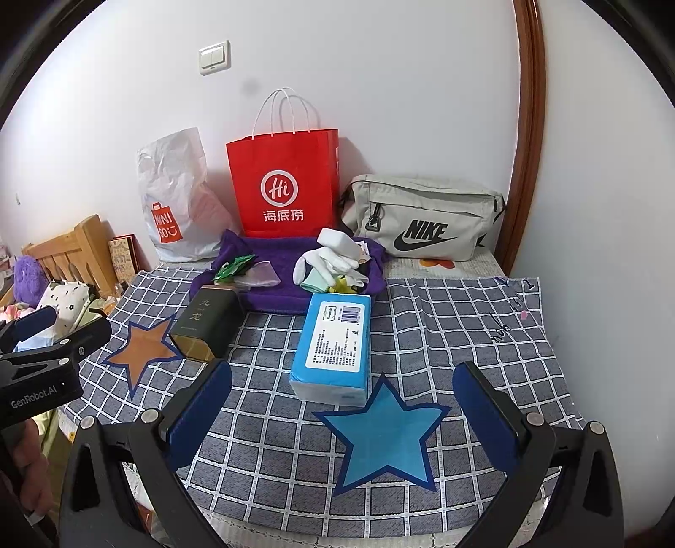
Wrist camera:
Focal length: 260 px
the grey waist bag at [422, 223] to the spot at [407, 468] depth separation (m) ... 0.29
distance from the grey waist bag at [422, 223] to the spot at [380, 337] (m) ... 0.27
the spot at [380, 337] z distance from camera (m) ... 0.40
depth to the spot at [446, 381] (m) ... 0.32
proximity winner the spot at [549, 339] vs the spot at [459, 151] ... spot at [549, 339]
